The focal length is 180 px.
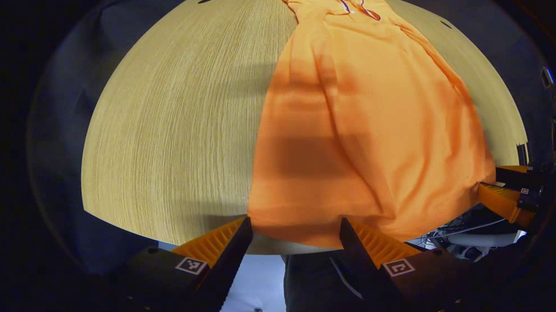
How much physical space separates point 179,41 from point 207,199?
301 millimetres

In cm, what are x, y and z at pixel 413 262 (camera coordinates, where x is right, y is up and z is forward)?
(6.8, -6.6, 5.7)

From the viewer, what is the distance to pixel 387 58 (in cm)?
16.8

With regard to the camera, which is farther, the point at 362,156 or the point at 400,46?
the point at 400,46

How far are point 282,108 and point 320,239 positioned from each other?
14.2 centimetres

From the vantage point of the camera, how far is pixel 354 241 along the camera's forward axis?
0.342 ft

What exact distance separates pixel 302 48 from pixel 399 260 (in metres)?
0.244

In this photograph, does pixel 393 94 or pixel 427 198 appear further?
pixel 393 94

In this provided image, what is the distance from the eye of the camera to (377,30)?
0.609 ft

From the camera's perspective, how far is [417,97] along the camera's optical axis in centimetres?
15.1

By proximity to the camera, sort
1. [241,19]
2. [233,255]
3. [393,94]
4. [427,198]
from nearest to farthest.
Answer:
[233,255], [427,198], [393,94], [241,19]

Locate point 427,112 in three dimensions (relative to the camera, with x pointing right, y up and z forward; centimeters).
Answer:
(16.8, 5.5, 14.5)

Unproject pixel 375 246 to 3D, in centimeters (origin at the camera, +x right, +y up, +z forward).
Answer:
(6.2, -7.0, 9.1)

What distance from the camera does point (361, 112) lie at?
0.150 meters

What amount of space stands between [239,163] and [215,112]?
0.066 meters

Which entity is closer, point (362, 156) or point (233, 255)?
point (233, 255)

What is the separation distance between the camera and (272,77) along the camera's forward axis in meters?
0.174

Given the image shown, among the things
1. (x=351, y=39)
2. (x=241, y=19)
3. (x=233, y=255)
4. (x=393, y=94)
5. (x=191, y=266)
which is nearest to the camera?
(x=191, y=266)

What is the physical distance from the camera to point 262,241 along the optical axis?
0.146m

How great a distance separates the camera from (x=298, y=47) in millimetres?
178

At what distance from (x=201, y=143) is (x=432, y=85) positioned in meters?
0.292

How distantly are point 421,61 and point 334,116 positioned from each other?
0.200 m

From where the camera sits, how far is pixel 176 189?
0.154 m
